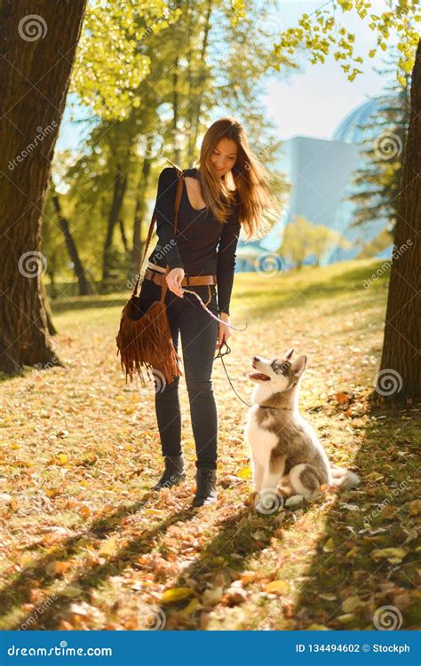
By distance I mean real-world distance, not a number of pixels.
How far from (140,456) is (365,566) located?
2.81 meters

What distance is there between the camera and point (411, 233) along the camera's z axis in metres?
6.46

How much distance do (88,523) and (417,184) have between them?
4.23m

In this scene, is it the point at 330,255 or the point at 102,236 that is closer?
the point at 102,236

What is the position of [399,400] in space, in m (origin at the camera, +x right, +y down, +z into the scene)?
(1.83, 0.65, 6.65)

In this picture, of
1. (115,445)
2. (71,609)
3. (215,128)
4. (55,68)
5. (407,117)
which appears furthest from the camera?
(407,117)

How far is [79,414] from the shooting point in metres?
7.55

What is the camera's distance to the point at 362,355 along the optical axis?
10.6m

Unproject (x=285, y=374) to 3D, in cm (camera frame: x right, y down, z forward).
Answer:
(49, 27, 451)

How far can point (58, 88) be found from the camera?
8125 mm

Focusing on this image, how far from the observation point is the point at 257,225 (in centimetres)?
482

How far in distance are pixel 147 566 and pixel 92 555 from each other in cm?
33

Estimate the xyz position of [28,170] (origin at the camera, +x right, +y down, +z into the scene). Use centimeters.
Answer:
(-218, -195, 825)

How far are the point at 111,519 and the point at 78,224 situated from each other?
2766 cm

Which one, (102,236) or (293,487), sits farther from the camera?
(102,236)

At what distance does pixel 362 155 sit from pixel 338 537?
2476 centimetres

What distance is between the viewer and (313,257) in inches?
2085

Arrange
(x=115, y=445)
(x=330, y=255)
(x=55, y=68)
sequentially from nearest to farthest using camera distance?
(x=115, y=445), (x=55, y=68), (x=330, y=255)

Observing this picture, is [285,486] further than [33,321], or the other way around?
[33,321]

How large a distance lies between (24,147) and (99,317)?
35.3 feet

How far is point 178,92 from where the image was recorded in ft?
75.8

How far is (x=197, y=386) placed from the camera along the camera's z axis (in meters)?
4.69
